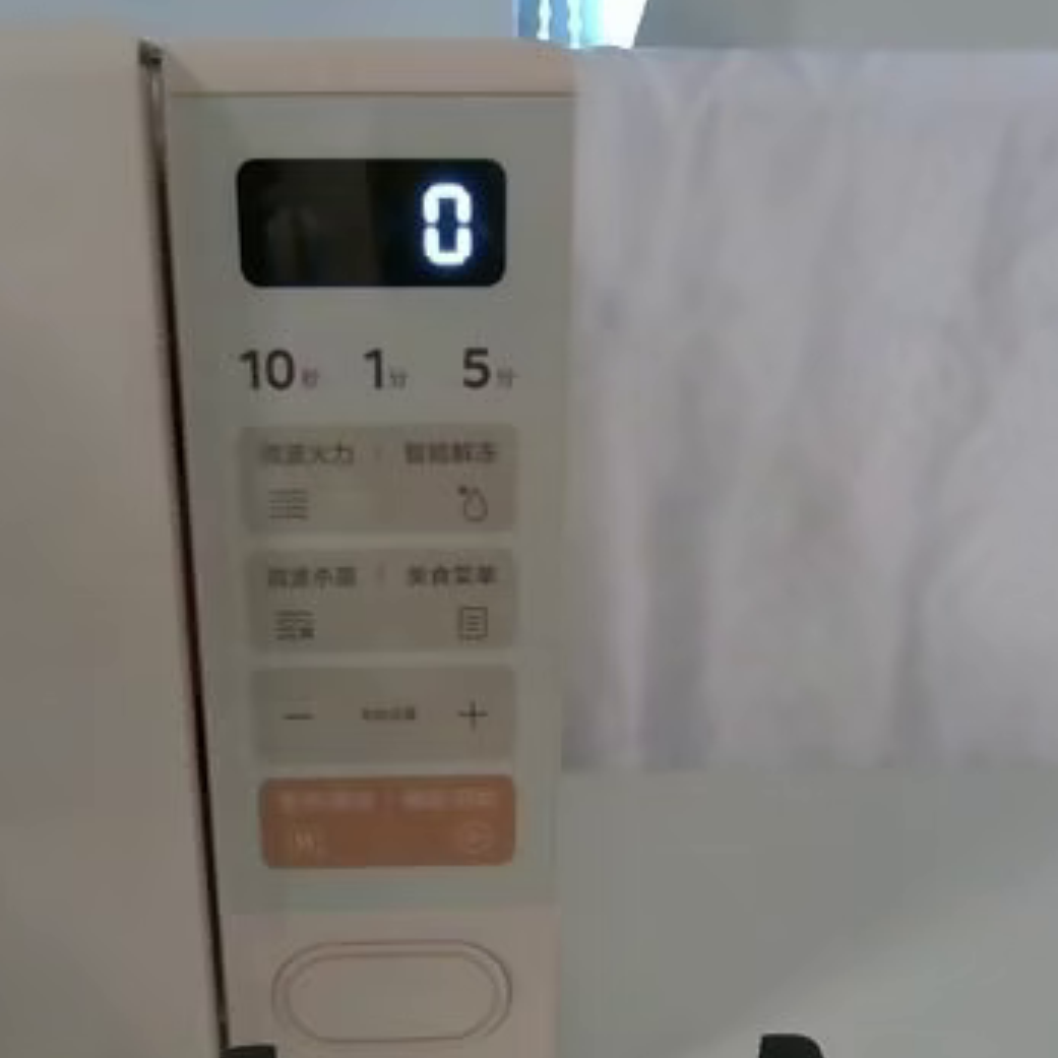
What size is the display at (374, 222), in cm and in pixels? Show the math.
Real span ≈ 5.1 cm
Edge pixels: (242, 222), (504, 222)
Span in pixels = 504 − 242 = 262 px
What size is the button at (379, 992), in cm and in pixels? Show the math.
Real span ≈ 5.6 cm
Edge pixels: (275, 992), (507, 992)
Span in pixels = 507 − 275 = 232 px
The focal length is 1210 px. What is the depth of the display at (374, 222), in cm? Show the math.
Depth = focal length × real span ÷ span in pixels = 1210 × 5.1 ÷ 262 = 23.6 cm
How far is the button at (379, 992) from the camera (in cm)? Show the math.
Depth = focal length × real span ÷ span in pixels = 1210 × 5.6 ÷ 232 = 29.2 cm
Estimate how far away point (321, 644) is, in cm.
26.3
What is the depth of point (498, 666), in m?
0.266
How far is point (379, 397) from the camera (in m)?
0.246
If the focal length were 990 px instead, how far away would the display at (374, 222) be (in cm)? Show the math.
Depth = focal length × real span ÷ span in pixels = 990 × 5.1 ÷ 262 = 19.3 cm
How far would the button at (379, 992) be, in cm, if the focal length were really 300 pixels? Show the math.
Depth = focal length × real span ÷ span in pixels = 300 × 5.6 ÷ 232 = 7.2 cm
